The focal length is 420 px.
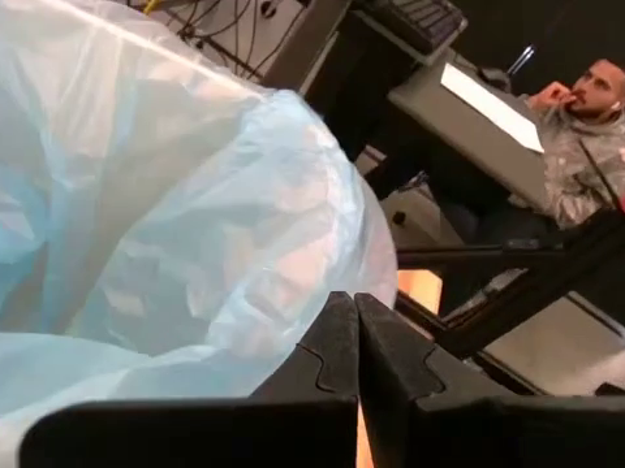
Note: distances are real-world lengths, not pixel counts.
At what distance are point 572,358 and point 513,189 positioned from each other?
71.28 inches

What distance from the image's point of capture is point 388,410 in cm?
7.1

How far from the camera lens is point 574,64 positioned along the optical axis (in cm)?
194.3

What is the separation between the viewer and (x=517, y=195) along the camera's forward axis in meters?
0.756

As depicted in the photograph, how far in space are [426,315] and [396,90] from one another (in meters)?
0.427

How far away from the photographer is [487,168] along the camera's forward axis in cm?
76.2

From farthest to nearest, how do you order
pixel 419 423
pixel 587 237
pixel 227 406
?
1. pixel 587 237
2. pixel 419 423
3. pixel 227 406

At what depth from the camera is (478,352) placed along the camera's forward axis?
1.901 ft

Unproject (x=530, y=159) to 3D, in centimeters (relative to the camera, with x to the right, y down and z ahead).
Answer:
(46.5, -16.0, 89.0)

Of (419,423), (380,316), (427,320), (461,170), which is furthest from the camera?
(461,170)

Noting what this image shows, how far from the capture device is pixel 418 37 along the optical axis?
700 mm

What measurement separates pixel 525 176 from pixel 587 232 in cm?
45.1

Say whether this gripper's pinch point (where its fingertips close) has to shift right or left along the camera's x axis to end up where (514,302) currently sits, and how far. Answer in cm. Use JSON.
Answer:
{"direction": "right", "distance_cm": 21.4}

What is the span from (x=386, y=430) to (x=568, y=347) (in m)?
2.536

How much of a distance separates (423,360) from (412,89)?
826mm

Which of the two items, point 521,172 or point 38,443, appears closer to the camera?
point 38,443

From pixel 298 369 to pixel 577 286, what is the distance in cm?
45.8

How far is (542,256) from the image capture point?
42.6 cm

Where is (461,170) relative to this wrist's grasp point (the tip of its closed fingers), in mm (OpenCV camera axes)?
(270, -139, 684)

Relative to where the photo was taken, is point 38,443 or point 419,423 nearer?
point 38,443

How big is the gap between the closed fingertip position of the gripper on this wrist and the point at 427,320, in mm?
499

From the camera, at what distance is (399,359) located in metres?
0.069

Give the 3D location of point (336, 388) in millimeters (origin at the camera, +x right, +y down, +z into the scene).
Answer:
(3, 22, 59)

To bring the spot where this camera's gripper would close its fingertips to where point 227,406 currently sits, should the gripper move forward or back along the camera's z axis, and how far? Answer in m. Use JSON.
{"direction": "back", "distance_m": 0.075}

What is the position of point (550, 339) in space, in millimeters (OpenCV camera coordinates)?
(1222, 546, 2132)

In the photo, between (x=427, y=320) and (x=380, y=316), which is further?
(x=427, y=320)

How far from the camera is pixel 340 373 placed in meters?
0.064
